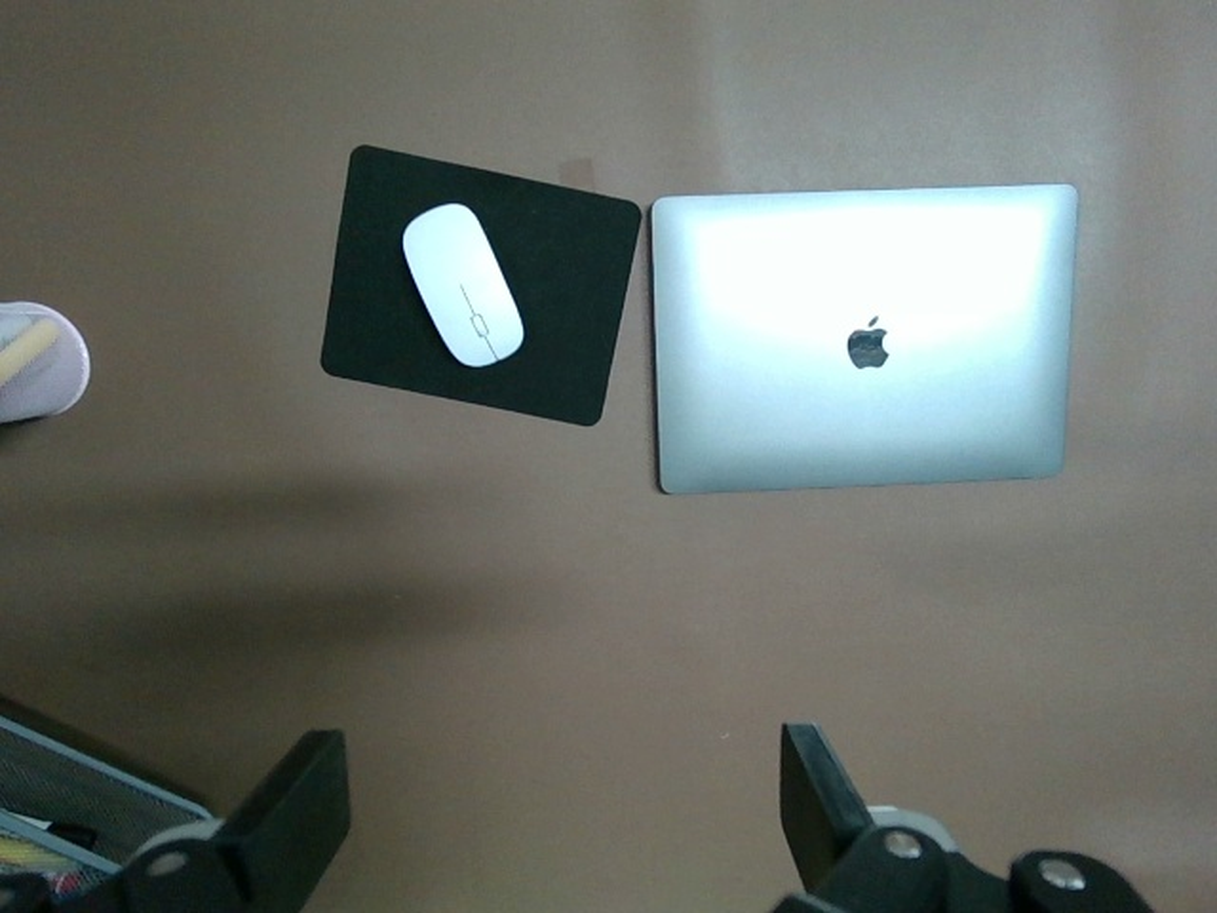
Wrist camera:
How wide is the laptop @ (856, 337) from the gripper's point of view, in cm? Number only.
20.9
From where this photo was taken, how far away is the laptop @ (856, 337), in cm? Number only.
52.8
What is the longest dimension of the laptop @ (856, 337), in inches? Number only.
11.9
